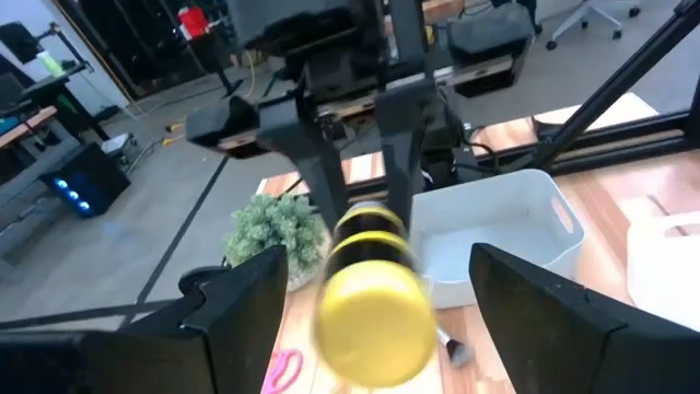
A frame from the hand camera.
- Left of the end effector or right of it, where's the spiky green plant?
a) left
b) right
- a
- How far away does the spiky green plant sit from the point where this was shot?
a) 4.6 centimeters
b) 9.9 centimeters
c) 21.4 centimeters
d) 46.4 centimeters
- d
